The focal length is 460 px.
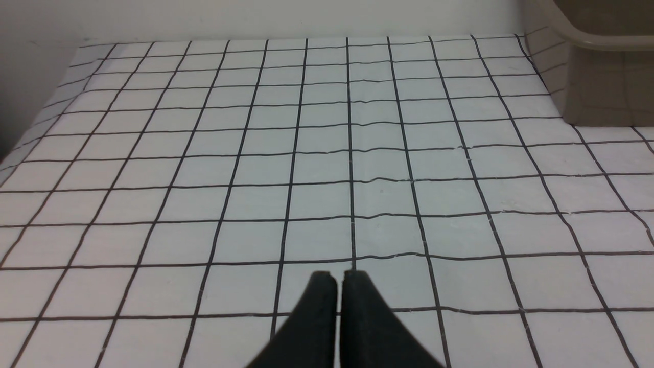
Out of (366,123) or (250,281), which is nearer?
(250,281)

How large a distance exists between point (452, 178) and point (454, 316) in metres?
0.127

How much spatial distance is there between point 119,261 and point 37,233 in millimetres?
76

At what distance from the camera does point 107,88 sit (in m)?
0.501

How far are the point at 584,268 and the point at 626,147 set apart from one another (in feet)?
0.481

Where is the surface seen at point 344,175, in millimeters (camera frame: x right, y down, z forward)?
(12, -12, 374)

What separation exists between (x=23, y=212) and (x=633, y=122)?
503 mm

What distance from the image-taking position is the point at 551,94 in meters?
0.441

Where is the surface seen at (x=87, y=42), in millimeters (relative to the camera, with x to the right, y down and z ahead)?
(-309, -188, 592)

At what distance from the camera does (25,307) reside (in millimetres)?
291

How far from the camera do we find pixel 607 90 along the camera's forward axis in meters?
0.370

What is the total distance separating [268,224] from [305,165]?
71 mm

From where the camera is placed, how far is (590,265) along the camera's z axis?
0.295m

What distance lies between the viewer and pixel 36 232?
0.341m

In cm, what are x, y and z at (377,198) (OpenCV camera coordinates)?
(3.7, 0.6, 35.1)

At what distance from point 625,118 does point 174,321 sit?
388mm

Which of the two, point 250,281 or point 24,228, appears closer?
point 250,281

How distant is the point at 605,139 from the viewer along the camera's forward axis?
39.0 centimetres

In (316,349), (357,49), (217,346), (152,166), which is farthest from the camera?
(357,49)

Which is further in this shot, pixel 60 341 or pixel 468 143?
pixel 468 143

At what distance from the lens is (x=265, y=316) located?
0.280 m

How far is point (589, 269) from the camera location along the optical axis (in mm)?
293

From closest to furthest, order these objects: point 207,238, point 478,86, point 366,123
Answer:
point 207,238
point 366,123
point 478,86
